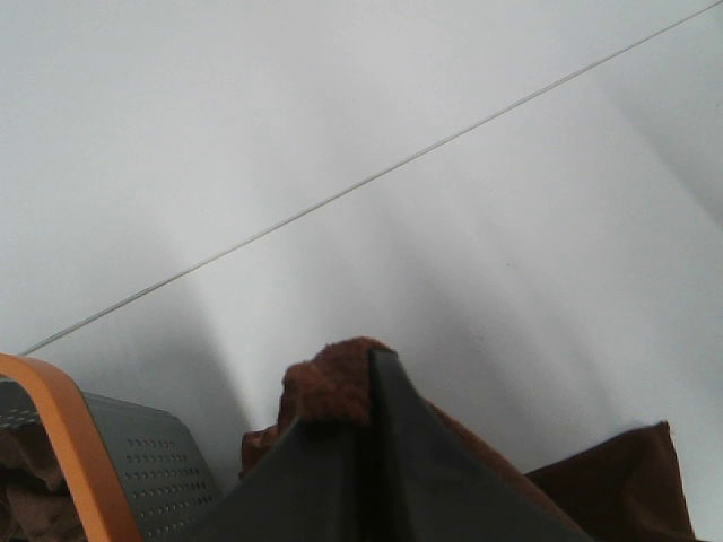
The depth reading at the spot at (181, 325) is 46.4 centimetres.
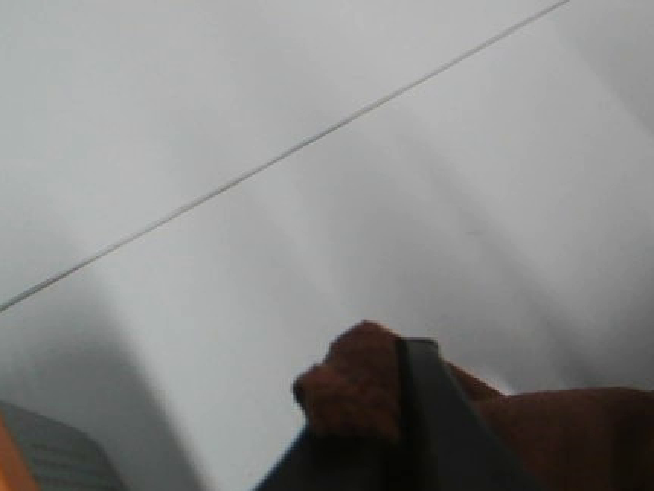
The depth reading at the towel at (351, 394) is 9.7 centimetres.
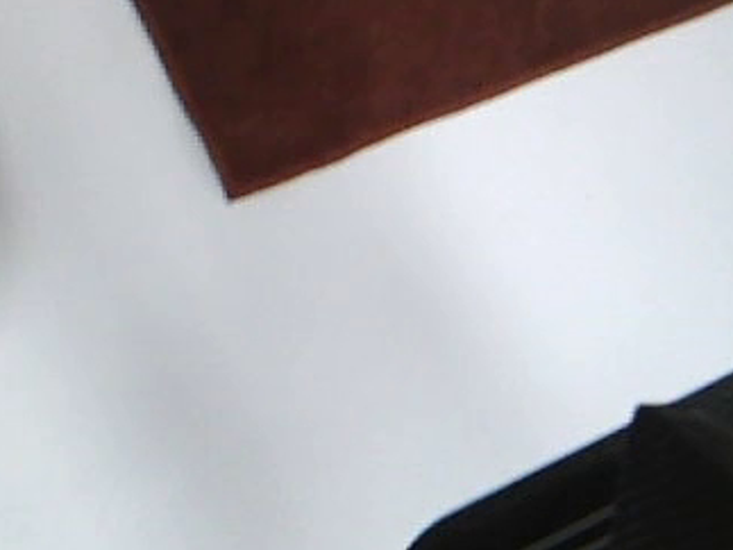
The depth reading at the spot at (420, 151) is 44.3 centimetres.
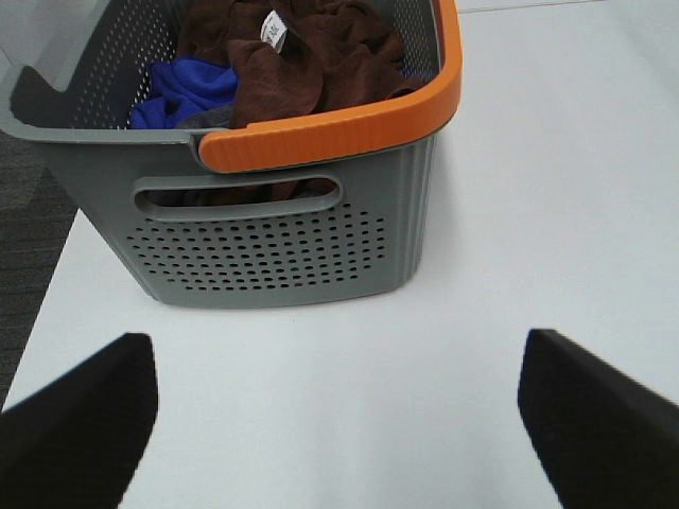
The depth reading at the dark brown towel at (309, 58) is 45.4 centimetres.
